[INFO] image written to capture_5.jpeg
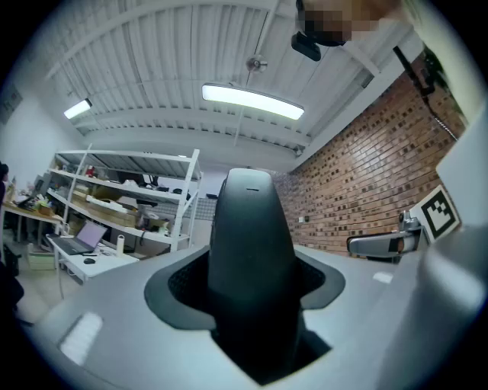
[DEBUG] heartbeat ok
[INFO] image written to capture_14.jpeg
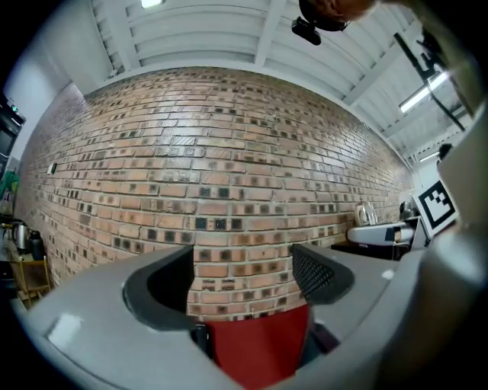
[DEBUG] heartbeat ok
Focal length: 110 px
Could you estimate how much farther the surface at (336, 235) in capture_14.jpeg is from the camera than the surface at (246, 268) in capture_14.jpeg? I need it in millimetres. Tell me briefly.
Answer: 116 mm, approximately.
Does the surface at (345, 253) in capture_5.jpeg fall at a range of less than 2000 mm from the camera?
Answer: Yes
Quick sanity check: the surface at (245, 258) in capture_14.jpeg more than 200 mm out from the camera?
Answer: Yes
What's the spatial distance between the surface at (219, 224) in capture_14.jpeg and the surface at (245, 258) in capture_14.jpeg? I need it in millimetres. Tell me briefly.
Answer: About 147 mm.
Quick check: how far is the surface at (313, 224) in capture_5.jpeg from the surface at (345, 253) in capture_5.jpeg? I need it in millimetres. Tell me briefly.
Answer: 497 mm or so.
